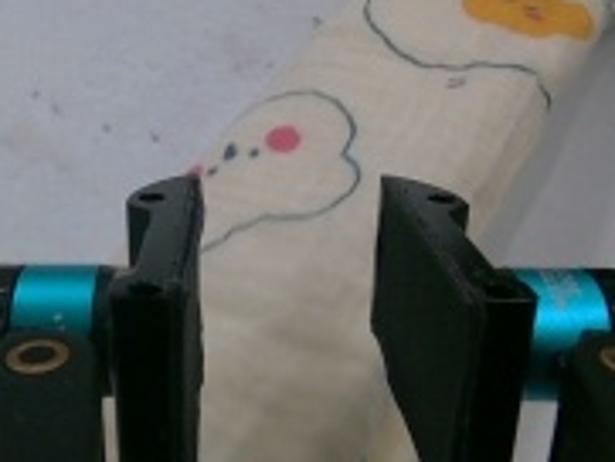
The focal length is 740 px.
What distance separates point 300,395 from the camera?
0.423 feet

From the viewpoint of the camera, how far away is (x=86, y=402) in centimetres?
6.1

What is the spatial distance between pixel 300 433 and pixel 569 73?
0.155m

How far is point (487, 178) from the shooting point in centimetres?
19.7

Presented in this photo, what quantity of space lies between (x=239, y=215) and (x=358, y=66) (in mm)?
66

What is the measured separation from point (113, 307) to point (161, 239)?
0.041ft

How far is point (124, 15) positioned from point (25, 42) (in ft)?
0.111

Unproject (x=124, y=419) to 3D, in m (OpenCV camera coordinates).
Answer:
(-0.019, 0.019, 0.075)

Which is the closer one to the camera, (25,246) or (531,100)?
(25,246)

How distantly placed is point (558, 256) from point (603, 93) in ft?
0.235

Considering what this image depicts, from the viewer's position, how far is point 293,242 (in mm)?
167

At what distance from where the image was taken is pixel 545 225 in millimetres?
212

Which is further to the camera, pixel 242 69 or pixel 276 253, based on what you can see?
pixel 242 69

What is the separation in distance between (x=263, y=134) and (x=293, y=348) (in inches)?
2.75

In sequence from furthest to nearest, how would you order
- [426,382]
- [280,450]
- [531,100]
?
[531,100]
[280,450]
[426,382]

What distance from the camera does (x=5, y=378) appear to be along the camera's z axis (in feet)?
0.208

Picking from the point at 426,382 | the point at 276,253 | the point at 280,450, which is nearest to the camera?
the point at 426,382

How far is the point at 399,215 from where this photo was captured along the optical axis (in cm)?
9.7

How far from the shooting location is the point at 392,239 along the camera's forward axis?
3.90 inches

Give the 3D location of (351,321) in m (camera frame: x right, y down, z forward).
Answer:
(0.008, 0.018, 0.149)

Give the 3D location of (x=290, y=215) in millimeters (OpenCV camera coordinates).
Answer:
(-4, -4, 172)

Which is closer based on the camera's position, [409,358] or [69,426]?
[69,426]

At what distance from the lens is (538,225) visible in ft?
0.694
